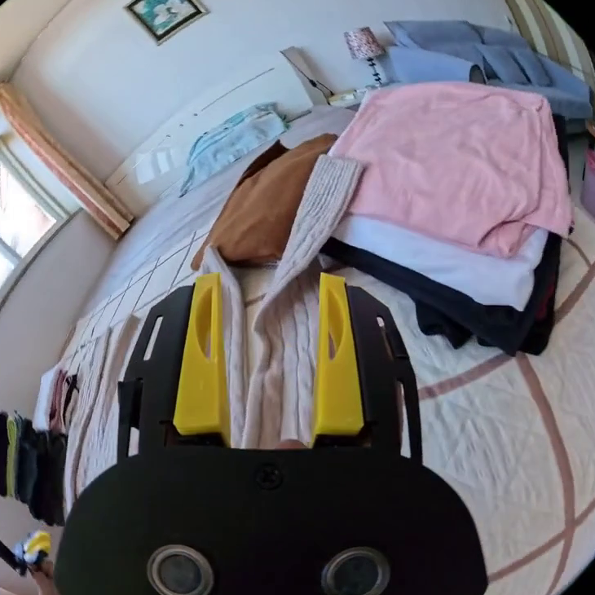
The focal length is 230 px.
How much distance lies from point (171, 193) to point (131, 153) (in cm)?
79.1

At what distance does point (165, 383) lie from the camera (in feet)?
0.211

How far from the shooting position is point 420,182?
0.176 metres

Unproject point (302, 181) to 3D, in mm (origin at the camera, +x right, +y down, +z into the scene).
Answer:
(10, -174, 321)

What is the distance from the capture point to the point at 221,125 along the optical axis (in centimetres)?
121.8

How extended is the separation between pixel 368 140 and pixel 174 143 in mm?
2037

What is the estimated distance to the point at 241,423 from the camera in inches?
10.38

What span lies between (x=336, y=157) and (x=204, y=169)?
133.9 centimetres

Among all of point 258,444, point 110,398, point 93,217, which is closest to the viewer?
point 258,444

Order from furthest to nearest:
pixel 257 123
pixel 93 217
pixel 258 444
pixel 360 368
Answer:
1. pixel 93 217
2. pixel 257 123
3. pixel 258 444
4. pixel 360 368

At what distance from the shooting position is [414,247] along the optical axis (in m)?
0.210

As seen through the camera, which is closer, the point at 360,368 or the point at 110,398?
the point at 360,368

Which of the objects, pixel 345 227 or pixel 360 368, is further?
pixel 345 227

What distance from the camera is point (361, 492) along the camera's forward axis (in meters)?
0.041

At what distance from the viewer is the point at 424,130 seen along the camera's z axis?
17.0 cm

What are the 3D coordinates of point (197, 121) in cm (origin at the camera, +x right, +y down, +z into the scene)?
(-76.5, -143.6, 142.7)

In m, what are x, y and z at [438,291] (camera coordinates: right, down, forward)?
(0.138, -0.007, 0.203)

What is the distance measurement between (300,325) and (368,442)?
24.9 centimetres

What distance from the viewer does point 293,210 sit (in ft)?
1.102

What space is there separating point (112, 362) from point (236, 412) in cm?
46.6

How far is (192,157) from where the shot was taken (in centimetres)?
129.4

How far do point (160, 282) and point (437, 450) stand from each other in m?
0.746
